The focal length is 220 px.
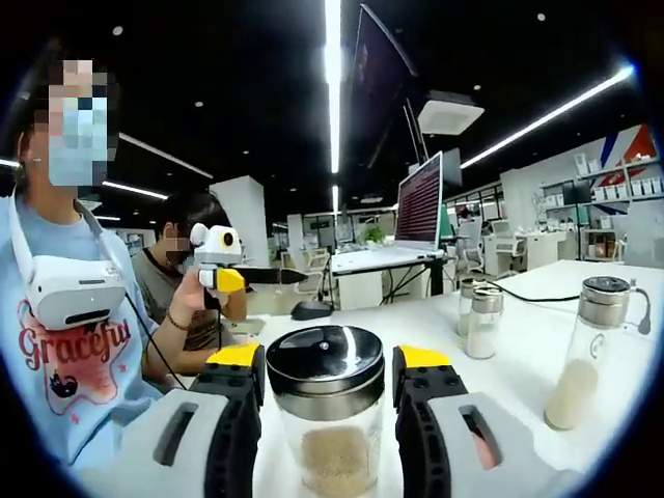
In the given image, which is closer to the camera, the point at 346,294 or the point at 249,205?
the point at 346,294

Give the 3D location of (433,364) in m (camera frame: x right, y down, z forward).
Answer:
(0.043, 0.048, 0.075)

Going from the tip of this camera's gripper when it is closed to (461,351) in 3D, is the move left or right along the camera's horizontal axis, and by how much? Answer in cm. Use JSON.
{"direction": "right", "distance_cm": 17.6}

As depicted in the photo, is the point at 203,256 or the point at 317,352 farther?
the point at 203,256

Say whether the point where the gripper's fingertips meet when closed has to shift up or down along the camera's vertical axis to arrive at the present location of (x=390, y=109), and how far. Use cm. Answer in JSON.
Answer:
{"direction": "up", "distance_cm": 43.3}

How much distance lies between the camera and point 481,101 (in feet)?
6.462

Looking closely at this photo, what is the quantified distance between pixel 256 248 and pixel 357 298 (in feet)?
10.320

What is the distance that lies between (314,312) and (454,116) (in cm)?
327.4

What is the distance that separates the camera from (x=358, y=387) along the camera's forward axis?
7.2 cm

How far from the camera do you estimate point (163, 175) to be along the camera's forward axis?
3140 millimetres

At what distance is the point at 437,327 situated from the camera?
346 millimetres

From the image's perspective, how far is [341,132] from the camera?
328.3cm

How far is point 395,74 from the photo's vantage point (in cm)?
37.8

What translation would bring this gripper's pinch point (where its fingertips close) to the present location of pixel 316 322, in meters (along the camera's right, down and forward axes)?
(-0.040, 0.104, 0.330)

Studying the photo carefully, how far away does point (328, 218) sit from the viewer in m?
5.201

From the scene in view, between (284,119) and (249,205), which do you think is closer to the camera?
(284,119)

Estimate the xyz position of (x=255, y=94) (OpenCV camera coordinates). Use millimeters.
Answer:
(-876, -1809, 2005)

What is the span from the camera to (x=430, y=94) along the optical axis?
6.635ft

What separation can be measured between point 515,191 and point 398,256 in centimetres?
526.0

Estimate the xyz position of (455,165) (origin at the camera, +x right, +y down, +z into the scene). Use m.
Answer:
(1.054, -0.698, 1.526)

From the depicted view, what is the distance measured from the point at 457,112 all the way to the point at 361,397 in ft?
10.984

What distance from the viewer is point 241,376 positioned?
69 mm

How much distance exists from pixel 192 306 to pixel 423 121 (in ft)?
11.111

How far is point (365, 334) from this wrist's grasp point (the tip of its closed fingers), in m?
0.033

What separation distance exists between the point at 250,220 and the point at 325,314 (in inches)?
169.22

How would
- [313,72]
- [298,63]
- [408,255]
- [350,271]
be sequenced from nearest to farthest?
[350,271]
[408,255]
[298,63]
[313,72]

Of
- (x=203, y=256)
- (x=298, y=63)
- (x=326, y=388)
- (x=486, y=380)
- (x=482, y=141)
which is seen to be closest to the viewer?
(x=326, y=388)
